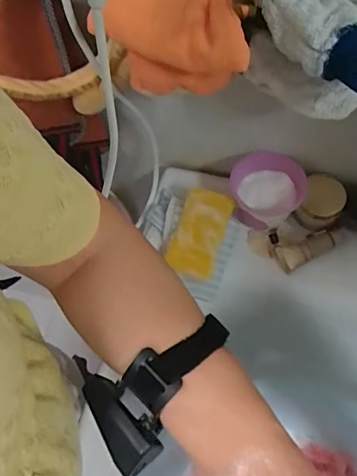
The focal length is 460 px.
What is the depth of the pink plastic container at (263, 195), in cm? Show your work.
Opposite edges: (264, 151), (264, 229)
True span ≈ 9.6 cm
Span in pixels = 229 − 151 = 78 px
Depth = focal length × true span ÷ span in pixels = 460 × 9.6 ÷ 78 = 56.6 cm
